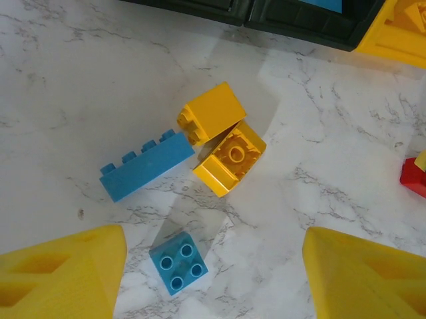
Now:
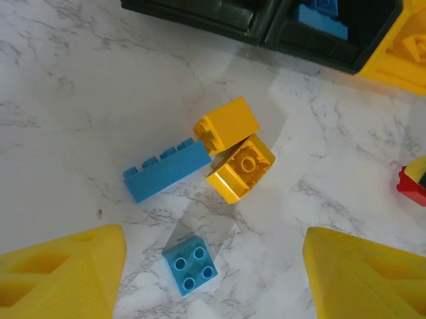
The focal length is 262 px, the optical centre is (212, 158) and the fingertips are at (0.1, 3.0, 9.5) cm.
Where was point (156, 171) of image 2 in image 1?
[135, 166]
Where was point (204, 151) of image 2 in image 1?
[187, 143]
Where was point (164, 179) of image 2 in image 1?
[145, 174]
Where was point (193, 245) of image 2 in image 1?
[180, 242]
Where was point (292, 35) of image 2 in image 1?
[278, 12]
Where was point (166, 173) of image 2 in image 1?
[147, 168]
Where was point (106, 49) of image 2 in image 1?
[78, 40]
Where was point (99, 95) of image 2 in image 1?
[73, 90]
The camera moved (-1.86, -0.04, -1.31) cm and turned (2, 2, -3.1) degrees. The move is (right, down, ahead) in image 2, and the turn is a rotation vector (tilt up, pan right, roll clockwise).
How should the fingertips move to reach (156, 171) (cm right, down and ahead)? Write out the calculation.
In image 1: (135, 166)
Lens distortion: small
With the camera's turn undone = (135, 166) rotated by (-2, -2, 3.1) degrees = (124, 171)
Shift in x = 124 - 156 = -32 px
Pixels from centre = 124 - 212 = -88 px
Depth = (focal length × move right - pixels from centre × move ahead) / shift = (262 × (-1.86) - (-88) × (-1.31)) / (-32) = (-487.32 - 115.28) / (-32) = -602.6 / (-32) = 18.8 cm
Right of the camera = (x - centre x) × depth / focal length = (156 - 212) × 18.8 / 262 = -4.0 cm
Down from the camera = (y - centre y) × depth / focal length = (171 - 158) × 18.8 / 262 = 0.9 cm
Offset = (right, down, depth) - fingertips = (-4.0, 0.9, 18.8) - (0.1, 3.0, 9.5) = (-4.1, -2.1, 9.3) cm
Between the fingers? no
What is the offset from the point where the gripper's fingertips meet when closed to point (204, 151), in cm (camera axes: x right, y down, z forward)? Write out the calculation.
In image 1: (187, 143)
Lens distortion: small
With the camera's turn undone = (187, 143) rotated by (-2, -2, 3.1) degrees = (178, 151)
Shift in x = 178 - 204 = -26 px
Pixels from centre = 178 - 212 = -34 px
Depth = (focal length × move right - pixels from centre × move ahead) / shift = (262 × (-1.86) - (-34) × (-1.31)) / (-26) = (-487.32 - 44.54) / (-26) = -531.86 / (-26) = 20.5 cm
Right of the camera = (x - centre x) × depth / focal length = (204 - 212) × 20.5 / 262 = -0.6 cm
Down from the camera = (y - centre y) × depth / focal length = (151 - 158) × 20.5 / 262 = -0.5 cm
Offset = (right, down, depth) - fingertips = (-0.6, -0.5, 20.5) - (0.1, 3.0, 9.5) = (-0.7, -3.5, 11.0) cm
Between the fingers? no
